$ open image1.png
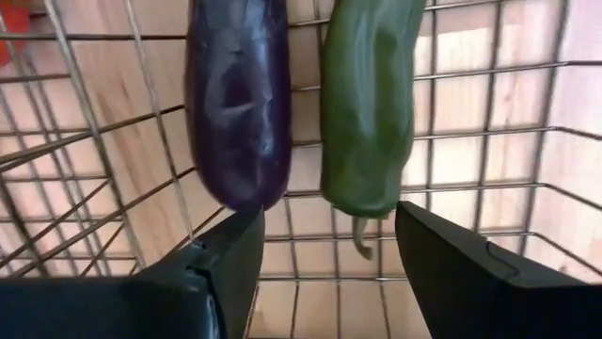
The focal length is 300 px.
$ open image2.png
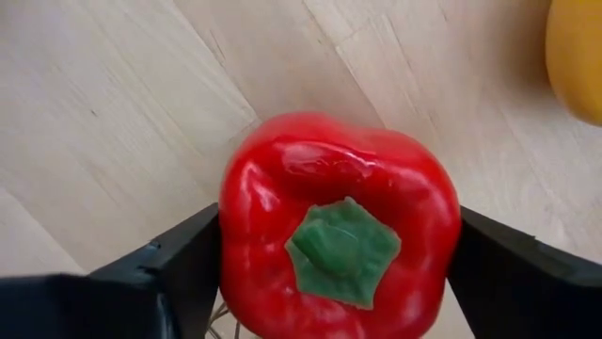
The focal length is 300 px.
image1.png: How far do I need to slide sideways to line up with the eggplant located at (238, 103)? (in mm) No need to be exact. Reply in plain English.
My estimate is 34 mm to the left.

